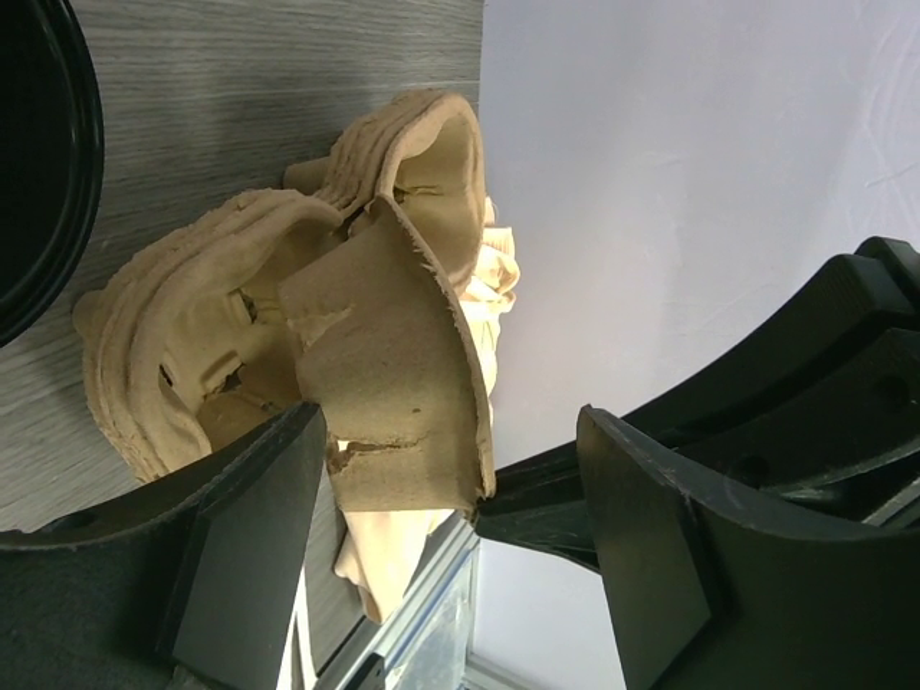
**By how much, and which way, is the black lid off to the side of the gripper, in centimetres?**
left by 9.0

**How far forward must the end effector still travel before its fingertips come level with the black lid, in centimetres? Digits only.**
4.3

